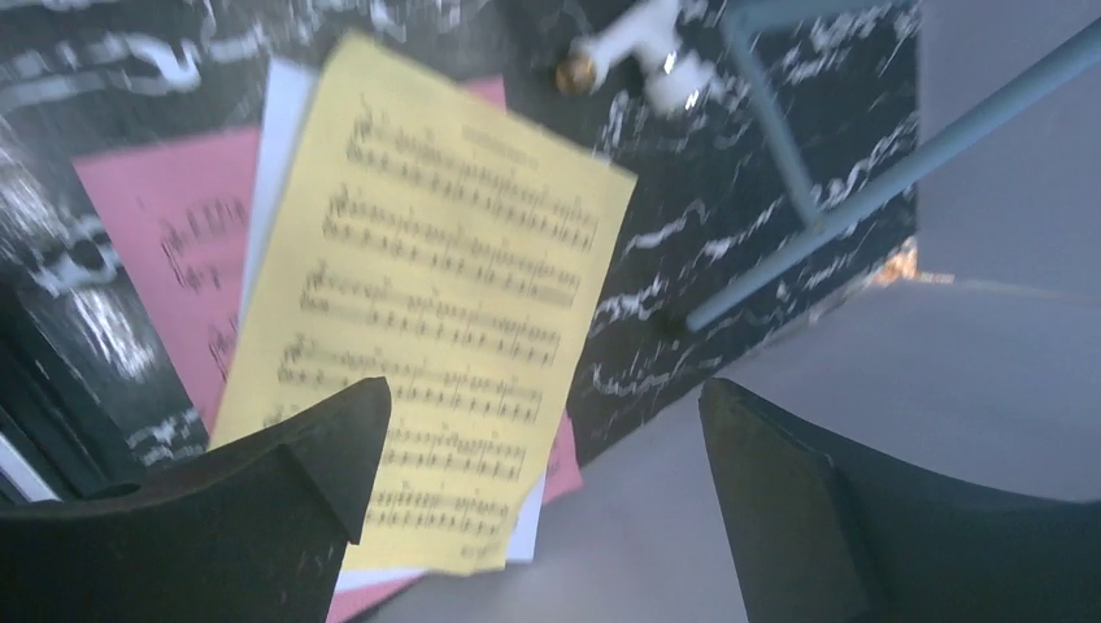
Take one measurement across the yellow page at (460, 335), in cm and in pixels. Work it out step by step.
Physical size ≈ 21.2 cm
Edges: (260, 273), (573, 371)
Size in the image = √((573 - 260)² + (371 - 273)²) = 328 px
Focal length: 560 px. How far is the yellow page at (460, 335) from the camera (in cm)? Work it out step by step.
Distance from the camera = focal length · physical size / size in the image = 560 · 21.2 / 328 = 36.2 cm
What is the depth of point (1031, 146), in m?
0.51
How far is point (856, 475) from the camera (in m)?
0.08
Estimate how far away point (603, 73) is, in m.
0.34
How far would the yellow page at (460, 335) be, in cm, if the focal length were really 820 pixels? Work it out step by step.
Distance from the camera = focal length · physical size / size in the image = 820 · 21.2 / 328 = 53.0 cm
